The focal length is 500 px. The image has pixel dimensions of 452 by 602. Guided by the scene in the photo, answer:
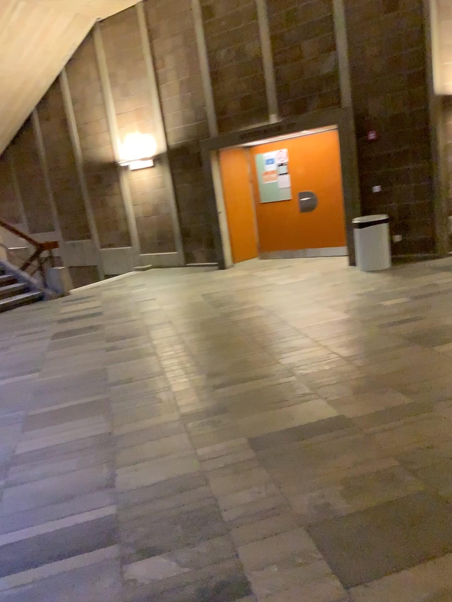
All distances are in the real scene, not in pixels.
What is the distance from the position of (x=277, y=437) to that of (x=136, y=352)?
2188 mm

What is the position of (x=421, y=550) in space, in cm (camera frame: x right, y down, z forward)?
(73, 95, 186)

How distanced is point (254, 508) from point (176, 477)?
51 cm

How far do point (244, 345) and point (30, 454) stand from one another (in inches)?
79.1

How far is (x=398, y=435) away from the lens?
2.65 m

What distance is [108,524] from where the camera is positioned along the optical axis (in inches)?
89.4

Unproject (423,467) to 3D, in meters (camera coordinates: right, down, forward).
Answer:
(0.93, 0.81, 2.34)

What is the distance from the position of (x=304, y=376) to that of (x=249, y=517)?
5.13ft

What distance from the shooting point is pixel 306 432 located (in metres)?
2.83

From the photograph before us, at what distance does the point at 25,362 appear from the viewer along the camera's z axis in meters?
4.94

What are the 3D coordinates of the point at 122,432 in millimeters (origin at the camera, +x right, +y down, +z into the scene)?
(-646, 873, 3154)

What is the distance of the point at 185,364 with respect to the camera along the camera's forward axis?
13.7ft

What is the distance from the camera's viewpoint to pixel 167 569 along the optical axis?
1947 millimetres

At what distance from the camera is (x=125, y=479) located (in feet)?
8.58

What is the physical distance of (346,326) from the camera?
4562 millimetres

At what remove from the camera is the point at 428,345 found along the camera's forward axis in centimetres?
381

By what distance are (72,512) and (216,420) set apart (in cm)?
103

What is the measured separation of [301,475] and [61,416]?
190 centimetres
